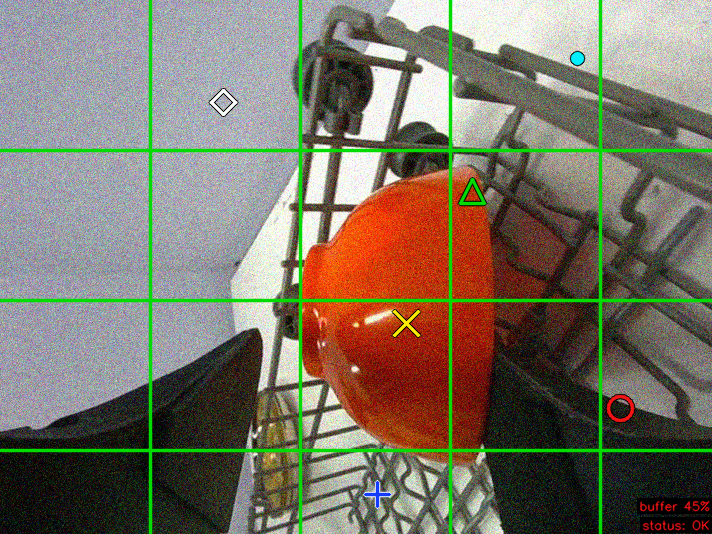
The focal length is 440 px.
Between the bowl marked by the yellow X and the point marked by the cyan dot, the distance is 129 millimeters.
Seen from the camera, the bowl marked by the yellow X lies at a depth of 109 millimeters.
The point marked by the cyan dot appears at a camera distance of 163 millimeters.
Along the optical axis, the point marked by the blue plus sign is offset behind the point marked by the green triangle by 209 millimeters.
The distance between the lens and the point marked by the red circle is 76 millimeters.
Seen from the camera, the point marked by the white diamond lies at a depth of 400 millimeters.
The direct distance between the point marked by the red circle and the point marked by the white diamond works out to 410 millimeters.
